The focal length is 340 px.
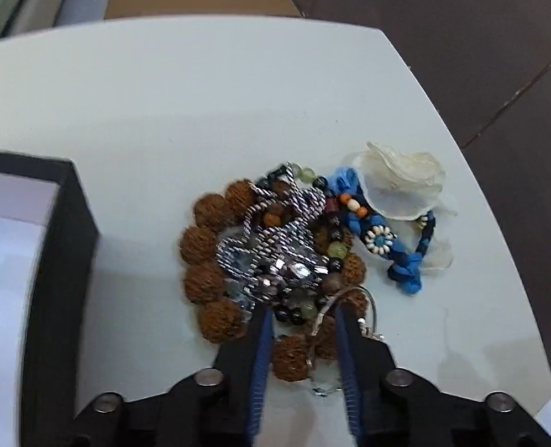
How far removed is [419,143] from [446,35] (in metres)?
0.525

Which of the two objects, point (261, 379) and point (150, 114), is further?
point (150, 114)

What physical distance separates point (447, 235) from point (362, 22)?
0.818m

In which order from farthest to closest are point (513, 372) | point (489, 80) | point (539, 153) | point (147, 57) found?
point (489, 80), point (539, 153), point (147, 57), point (513, 372)

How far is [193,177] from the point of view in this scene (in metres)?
0.173

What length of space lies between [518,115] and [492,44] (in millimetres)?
145

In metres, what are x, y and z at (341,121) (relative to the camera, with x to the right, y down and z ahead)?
(0.044, -0.069, 0.219)

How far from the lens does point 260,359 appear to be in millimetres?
90

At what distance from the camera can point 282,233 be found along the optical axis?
0.491 ft

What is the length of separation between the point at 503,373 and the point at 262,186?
0.609ft

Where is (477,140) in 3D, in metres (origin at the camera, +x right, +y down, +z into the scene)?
(0.384, -0.160, 0.557)

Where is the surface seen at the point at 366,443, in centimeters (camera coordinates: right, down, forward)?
(1.8, 4.7, 6.0)

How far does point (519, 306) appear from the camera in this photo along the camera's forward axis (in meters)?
0.189

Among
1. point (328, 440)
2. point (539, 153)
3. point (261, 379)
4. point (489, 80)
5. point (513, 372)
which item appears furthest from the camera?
point (489, 80)

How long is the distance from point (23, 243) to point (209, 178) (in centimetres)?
10.4

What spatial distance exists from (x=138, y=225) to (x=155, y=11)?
3.470ft

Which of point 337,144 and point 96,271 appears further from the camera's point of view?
point 337,144

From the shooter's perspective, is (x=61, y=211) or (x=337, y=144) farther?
(x=337, y=144)

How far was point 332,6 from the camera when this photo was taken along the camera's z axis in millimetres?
891

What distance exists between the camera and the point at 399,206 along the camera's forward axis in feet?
0.562

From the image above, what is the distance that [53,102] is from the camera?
169 mm

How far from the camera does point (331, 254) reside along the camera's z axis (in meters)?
0.147

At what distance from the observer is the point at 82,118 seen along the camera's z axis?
0.170m
